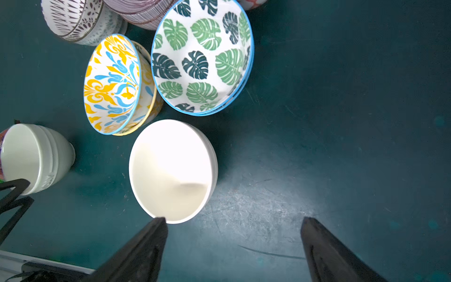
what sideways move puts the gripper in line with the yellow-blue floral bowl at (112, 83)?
Something like 18.6 cm left.
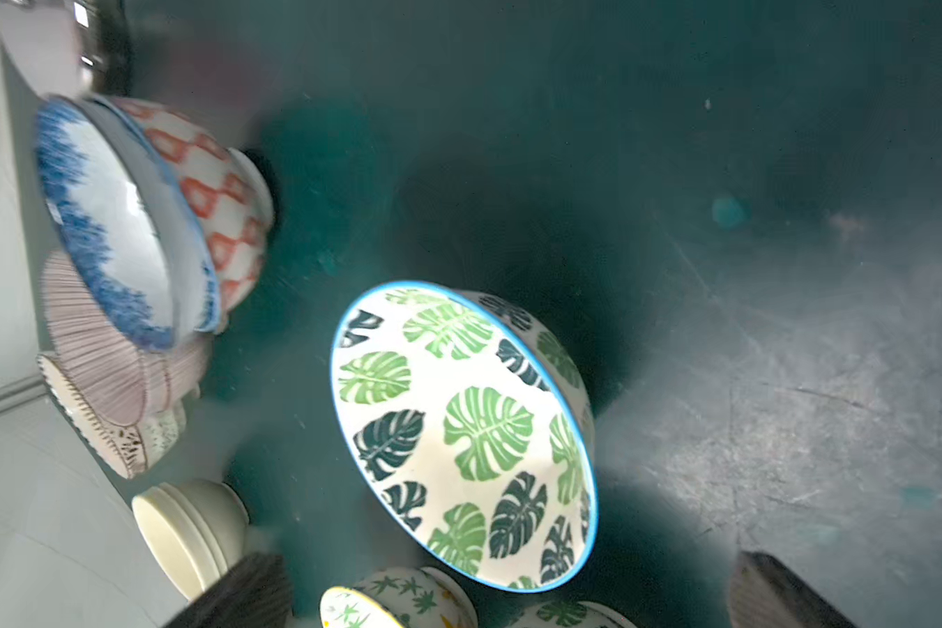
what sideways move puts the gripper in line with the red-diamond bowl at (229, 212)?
Something like 13.4 cm left.
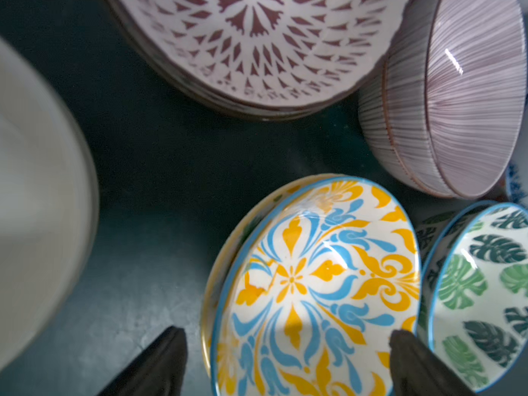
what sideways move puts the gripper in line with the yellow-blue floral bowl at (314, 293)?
Something like 1.7 cm right.
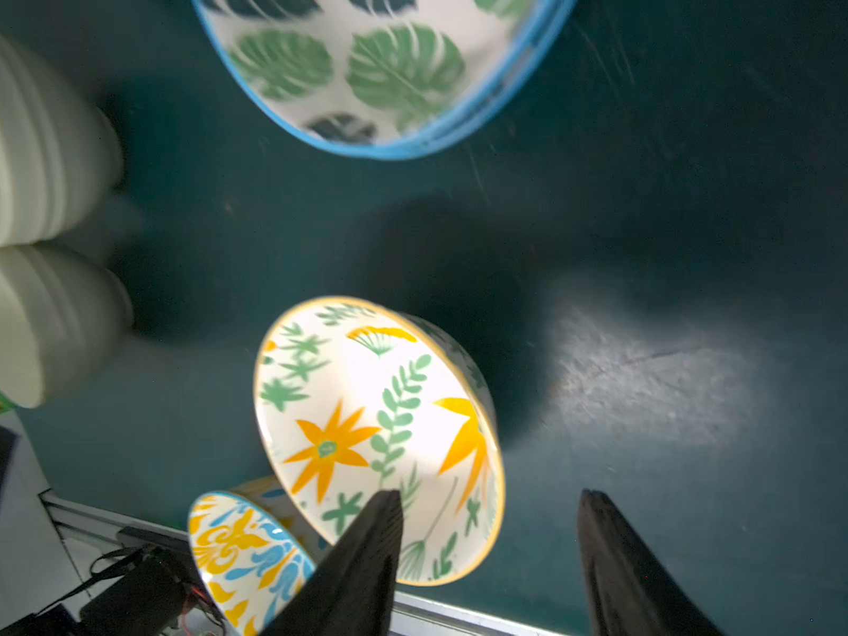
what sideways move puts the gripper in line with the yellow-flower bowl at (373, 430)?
Something like 5.4 cm left.
